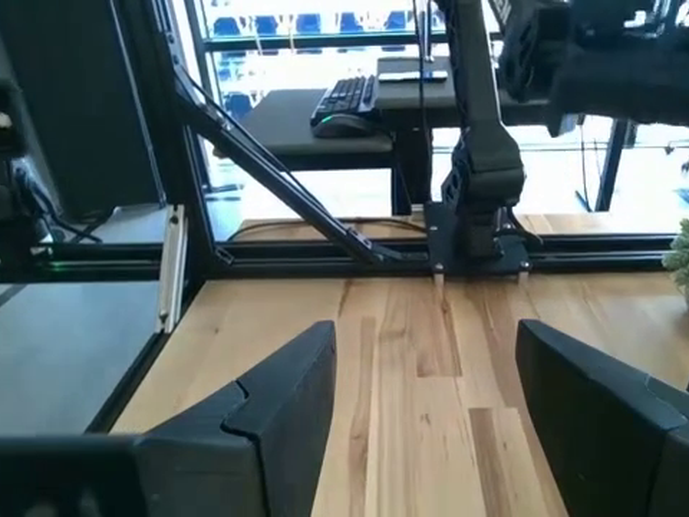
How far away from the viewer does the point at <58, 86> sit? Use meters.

2.37

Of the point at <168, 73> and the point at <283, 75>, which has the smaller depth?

point at <168, 73>

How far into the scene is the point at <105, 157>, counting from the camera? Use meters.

2.56

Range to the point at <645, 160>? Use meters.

3.14

